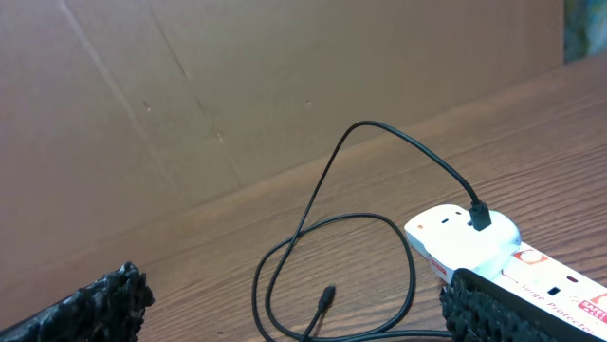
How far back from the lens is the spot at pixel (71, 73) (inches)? 22.3in
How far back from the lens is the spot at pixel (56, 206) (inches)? 26.6in
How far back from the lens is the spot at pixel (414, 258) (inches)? 12.5in
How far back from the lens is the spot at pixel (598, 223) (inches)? 10.7in
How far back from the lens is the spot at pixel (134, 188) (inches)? 26.0in
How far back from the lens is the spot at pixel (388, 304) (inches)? 11.2in
